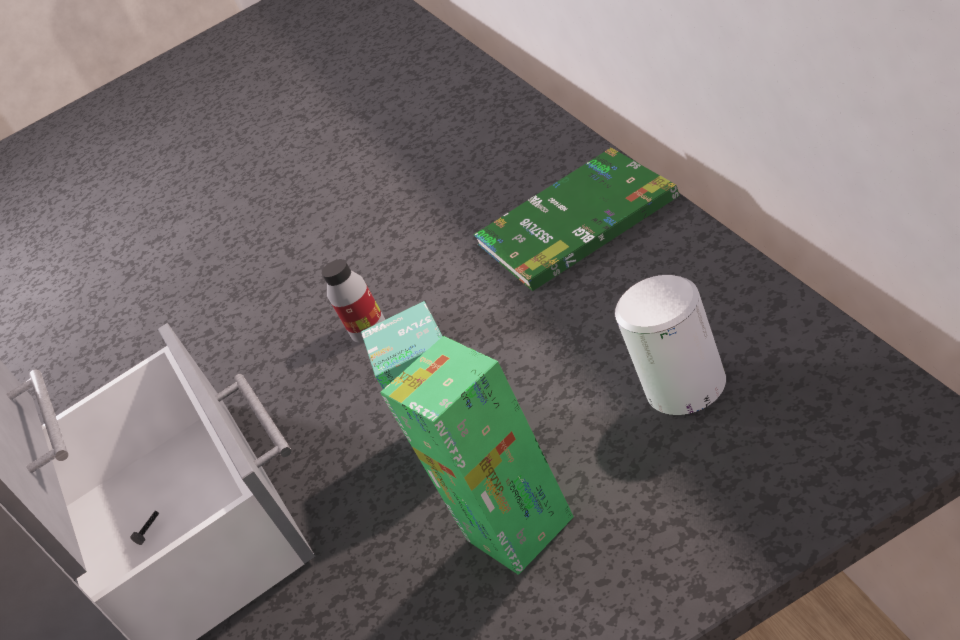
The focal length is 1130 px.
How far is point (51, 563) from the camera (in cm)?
90.5
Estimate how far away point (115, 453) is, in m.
1.237
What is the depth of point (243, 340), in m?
1.375
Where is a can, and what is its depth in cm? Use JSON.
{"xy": [671, 344], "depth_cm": 95.4}
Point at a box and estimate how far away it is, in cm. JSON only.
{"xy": [479, 452], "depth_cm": 87.3}
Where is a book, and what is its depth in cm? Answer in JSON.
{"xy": [575, 217], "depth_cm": 128.4}
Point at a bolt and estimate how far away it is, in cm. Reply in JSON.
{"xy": [139, 535], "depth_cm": 113.3}
